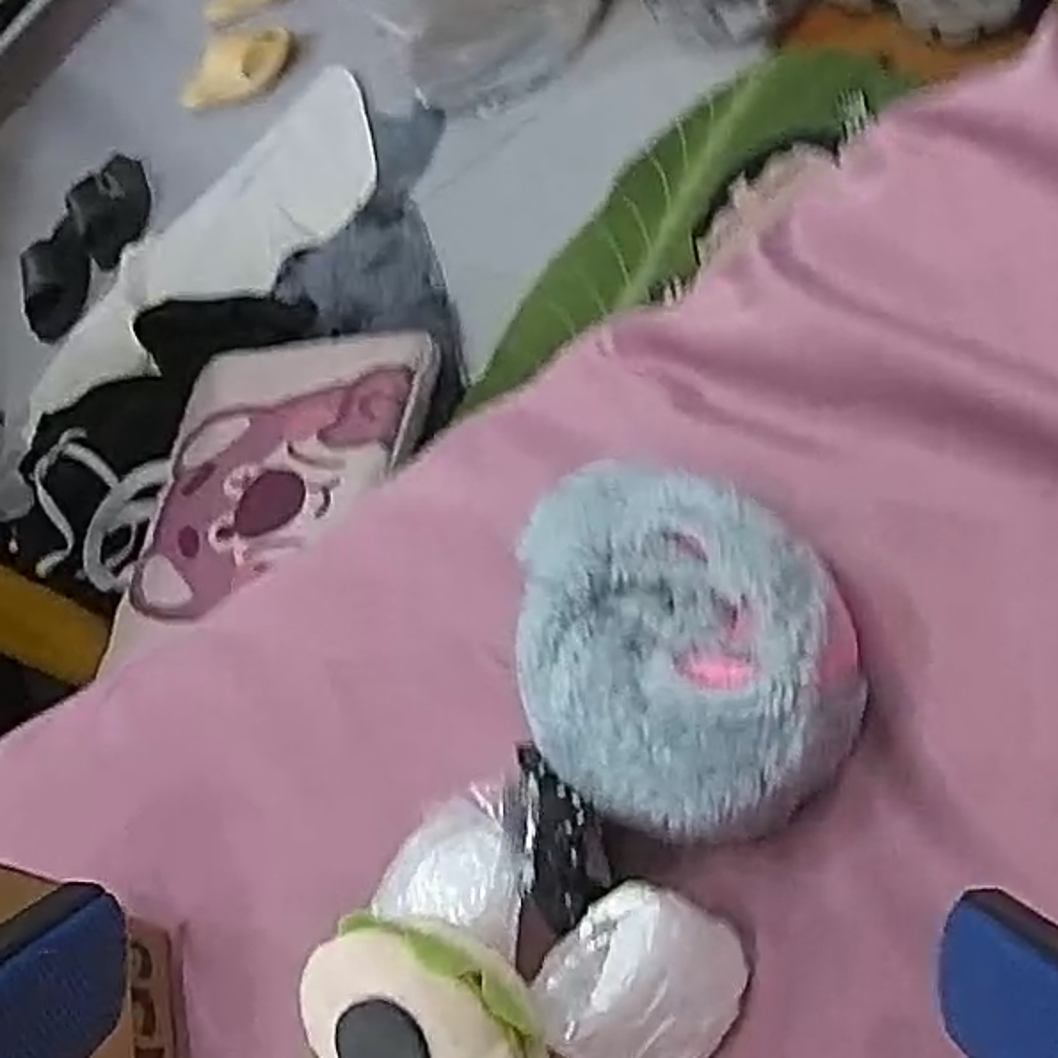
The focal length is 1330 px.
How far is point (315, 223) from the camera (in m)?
1.433
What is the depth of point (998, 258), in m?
0.309
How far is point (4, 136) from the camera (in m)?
2.442
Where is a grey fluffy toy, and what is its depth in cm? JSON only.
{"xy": [692, 683], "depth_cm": 27.1}
